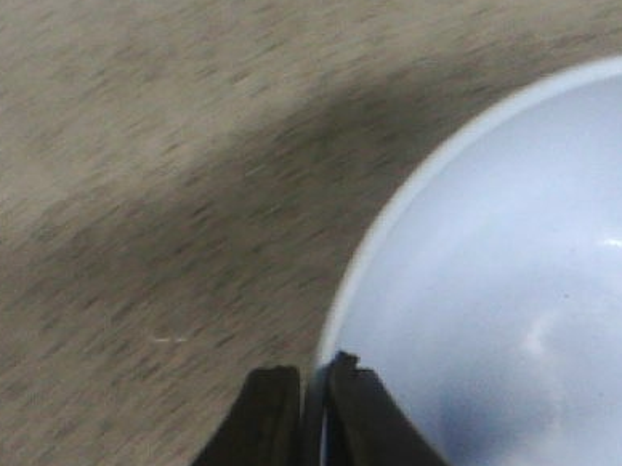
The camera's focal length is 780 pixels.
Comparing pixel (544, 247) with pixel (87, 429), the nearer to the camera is pixel (544, 247).
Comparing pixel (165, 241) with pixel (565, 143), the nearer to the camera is pixel (565, 143).
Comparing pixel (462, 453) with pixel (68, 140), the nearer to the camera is pixel (462, 453).
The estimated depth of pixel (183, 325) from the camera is 0.254m.
